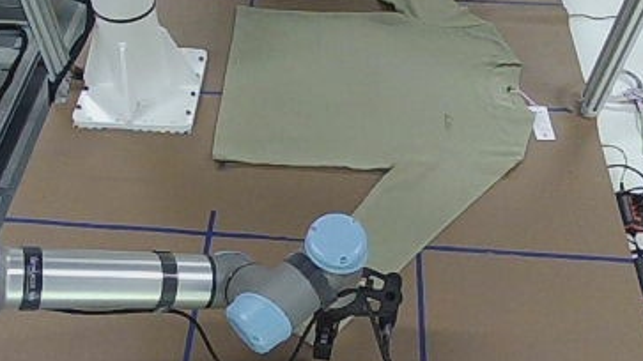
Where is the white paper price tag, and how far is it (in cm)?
(542, 126), 142.2 cm
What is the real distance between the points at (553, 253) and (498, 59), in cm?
55.7
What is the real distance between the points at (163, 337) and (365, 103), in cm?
70.1
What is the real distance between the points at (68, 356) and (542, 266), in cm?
86.4
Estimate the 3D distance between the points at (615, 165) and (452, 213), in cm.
48.1
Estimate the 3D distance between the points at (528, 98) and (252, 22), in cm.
69.0
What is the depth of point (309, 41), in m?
1.586
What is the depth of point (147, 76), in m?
1.385
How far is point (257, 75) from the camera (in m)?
1.515
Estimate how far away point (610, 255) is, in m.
1.227
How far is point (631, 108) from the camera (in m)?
1.612
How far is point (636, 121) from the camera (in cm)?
158.0
